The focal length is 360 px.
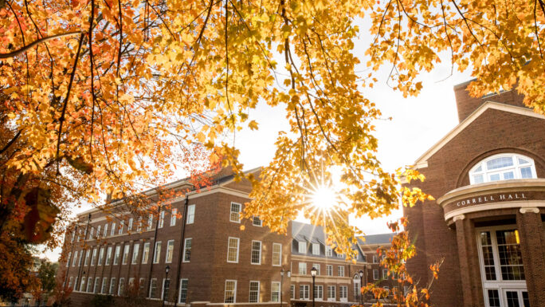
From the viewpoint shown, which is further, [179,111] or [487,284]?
[487,284]

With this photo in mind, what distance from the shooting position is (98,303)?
1251 inches

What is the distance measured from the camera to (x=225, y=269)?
28.6 m

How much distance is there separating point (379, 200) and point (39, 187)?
4100 millimetres

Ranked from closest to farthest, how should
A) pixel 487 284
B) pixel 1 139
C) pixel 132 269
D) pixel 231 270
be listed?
pixel 1 139, pixel 487 284, pixel 231 270, pixel 132 269

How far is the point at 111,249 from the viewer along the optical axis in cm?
3991

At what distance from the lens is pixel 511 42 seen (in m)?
4.52

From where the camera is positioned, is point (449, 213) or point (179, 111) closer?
point (179, 111)

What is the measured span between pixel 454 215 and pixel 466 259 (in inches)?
85.1

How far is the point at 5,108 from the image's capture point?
9.81m

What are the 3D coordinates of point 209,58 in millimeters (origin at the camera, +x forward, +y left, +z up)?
(3982, 691, 1039)

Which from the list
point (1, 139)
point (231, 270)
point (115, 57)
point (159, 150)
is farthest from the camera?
point (231, 270)

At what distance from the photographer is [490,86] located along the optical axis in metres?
5.21

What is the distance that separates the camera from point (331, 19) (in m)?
5.53

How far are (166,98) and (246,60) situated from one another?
3152 millimetres

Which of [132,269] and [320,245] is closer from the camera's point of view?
[132,269]

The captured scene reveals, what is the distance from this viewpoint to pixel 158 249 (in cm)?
3364

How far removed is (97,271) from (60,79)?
40064 mm

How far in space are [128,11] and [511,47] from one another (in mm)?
5233

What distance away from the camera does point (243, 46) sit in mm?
3732

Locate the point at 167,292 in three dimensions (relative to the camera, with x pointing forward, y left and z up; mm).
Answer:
(30352, 8873, -11844)

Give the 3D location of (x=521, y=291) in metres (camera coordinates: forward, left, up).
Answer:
(16.12, -11.75, -6.51)

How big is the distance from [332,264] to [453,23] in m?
42.3
